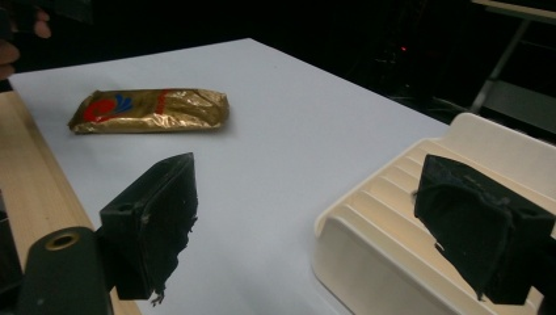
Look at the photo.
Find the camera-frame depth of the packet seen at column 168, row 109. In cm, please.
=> 37.6 centimeters
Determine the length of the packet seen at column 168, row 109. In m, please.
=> 0.197 meters
